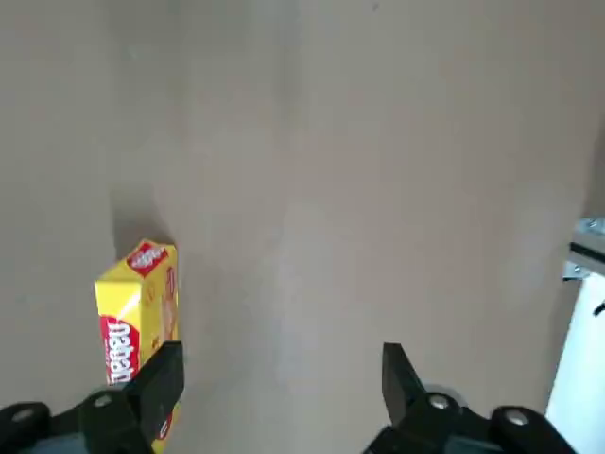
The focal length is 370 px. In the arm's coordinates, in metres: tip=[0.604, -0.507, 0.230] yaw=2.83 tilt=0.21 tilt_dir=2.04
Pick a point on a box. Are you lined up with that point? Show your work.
Box: pixel (137, 311)
Where the gripper would land: (265, 219)
Error right in the picture ≈ -0.106 m
Error up in the picture ≈ -0.048 m
Picture right, in the arm's axes = (cos(yaw), sin(yaw)) = (cos(2.83), sin(2.83)) = (-0.952, 0.307)
Picture up, in the arm's axes = (-sin(yaw), cos(yaw)) = (-0.307, -0.952)
Move = error right × picture right + error up × picture up = -0.106 × (-0.952, 0.307) + (-0.048) × (-0.307, -0.952) = (0.116, 0.013) m
Goal = tip + move = (0.604, -0.507) + (0.116, 0.013) = (0.720, -0.494) m
Distance to move = √(0.116² + 0.013²) = 0.117 m
Lined up (within 0.02 m)? 0.117 ≥ 0.02, so no
